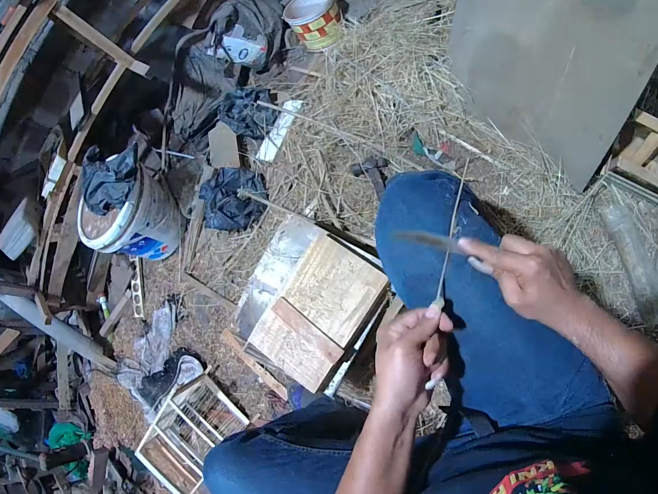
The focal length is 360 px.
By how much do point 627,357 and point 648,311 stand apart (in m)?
0.585

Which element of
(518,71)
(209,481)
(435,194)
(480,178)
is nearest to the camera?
(435,194)

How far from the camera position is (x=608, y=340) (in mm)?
278

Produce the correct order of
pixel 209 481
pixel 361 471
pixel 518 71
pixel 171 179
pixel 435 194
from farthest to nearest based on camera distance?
pixel 171 179, pixel 518 71, pixel 209 481, pixel 435 194, pixel 361 471

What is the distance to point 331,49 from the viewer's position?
103.9 centimetres

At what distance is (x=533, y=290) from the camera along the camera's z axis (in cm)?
32.6

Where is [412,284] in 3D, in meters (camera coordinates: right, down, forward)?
(0.101, 0.044, 0.415)

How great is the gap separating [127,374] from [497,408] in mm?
1257

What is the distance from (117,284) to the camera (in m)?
1.306

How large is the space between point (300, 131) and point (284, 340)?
0.651m

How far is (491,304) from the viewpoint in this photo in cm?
36.5

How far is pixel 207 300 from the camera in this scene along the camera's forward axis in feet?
3.661

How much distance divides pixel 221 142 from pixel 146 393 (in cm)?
89.4

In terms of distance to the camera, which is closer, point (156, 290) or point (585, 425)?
point (585, 425)

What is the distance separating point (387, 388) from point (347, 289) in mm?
390

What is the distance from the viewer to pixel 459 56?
803mm

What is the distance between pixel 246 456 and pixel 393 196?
42.7 cm

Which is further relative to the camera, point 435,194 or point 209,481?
point 209,481

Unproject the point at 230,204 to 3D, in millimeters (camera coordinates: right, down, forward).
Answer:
(-317, -136, 1095)

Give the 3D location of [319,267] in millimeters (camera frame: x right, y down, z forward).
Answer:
(-20, 44, 757)

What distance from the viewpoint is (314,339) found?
702 millimetres

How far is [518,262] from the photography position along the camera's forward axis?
33.6cm
